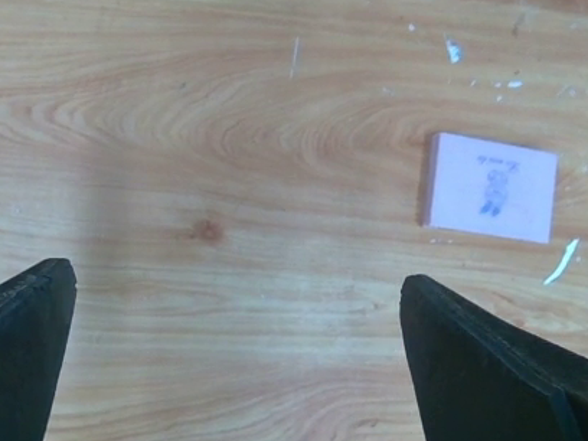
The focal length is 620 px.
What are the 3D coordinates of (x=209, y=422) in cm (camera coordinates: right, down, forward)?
(-4.4, 10.4, 31.8)

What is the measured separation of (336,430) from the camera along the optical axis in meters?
0.336

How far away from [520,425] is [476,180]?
0.890 ft

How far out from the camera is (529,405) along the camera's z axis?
0.290 feet

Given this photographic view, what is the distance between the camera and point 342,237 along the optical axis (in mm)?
339

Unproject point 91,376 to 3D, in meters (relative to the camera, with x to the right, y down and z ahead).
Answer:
(-0.101, 0.078, 0.302)

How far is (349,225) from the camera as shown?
0.340 metres

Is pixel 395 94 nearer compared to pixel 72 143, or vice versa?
pixel 72 143

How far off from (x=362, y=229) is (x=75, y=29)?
182 mm

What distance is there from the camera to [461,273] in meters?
0.358

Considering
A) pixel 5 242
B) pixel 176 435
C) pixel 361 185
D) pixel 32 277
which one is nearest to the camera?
pixel 32 277

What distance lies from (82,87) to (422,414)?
0.786 ft

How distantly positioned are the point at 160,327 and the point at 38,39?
15.7 centimetres

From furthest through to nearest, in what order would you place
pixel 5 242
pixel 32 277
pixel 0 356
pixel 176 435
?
pixel 176 435
pixel 5 242
pixel 32 277
pixel 0 356

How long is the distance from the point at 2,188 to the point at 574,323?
325 millimetres

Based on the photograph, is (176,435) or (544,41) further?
(544,41)

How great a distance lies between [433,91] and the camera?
1.165ft

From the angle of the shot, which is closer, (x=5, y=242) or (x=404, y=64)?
(x=5, y=242)

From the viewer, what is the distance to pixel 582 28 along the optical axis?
38.2 cm

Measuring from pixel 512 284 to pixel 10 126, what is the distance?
0.285 meters

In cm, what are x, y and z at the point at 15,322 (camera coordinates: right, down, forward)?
(-5.1, 1.9, 11.1)

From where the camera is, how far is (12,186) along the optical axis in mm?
293

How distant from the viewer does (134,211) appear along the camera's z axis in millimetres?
309
